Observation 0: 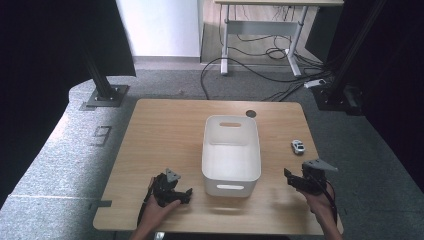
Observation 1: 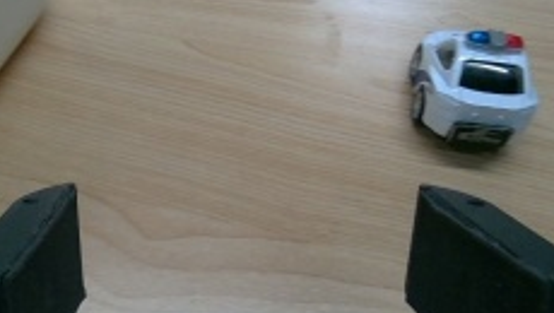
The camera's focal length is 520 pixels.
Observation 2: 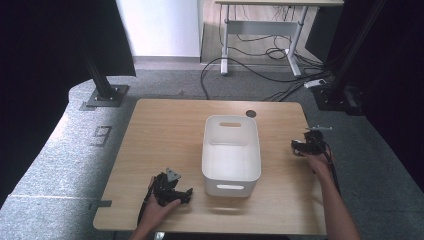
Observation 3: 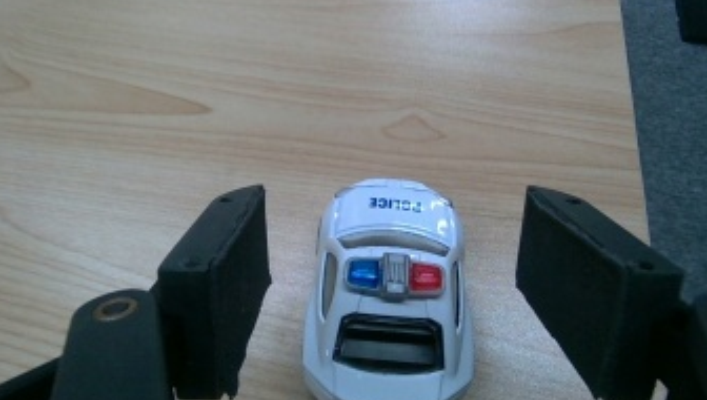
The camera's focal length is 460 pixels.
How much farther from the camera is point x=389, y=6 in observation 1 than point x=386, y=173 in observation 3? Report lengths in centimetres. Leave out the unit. 13.9
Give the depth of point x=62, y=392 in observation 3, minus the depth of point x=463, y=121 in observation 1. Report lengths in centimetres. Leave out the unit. -16.3
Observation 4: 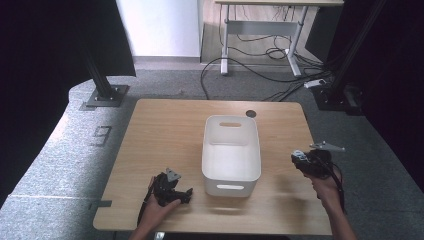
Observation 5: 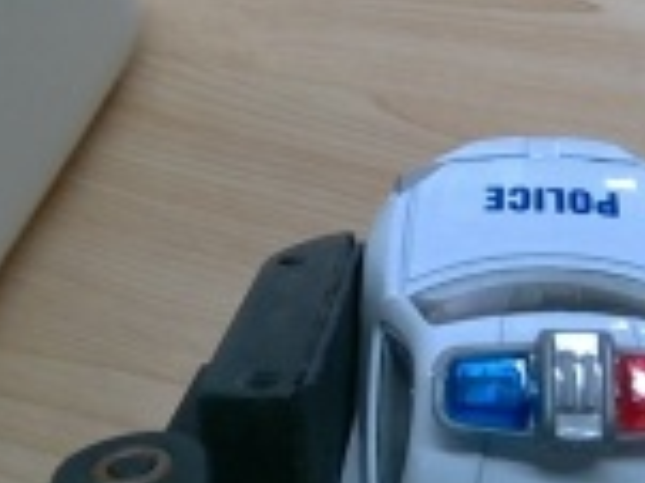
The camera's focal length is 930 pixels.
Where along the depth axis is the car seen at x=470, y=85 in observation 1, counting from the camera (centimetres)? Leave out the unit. 21.8
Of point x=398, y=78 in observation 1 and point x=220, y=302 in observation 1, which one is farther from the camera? point x=398, y=78 in observation 1
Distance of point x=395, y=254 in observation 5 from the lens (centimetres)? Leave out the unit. 9.4
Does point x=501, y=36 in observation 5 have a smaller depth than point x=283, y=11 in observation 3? No.
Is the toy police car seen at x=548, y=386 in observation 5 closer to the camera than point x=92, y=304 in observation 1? Yes.
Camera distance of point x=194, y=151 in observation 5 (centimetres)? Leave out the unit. 27.2
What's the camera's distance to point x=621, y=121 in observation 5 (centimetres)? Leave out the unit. 25.3
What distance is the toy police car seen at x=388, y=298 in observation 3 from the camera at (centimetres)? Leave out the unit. 9.9
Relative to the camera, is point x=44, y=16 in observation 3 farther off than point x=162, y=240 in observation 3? Yes.
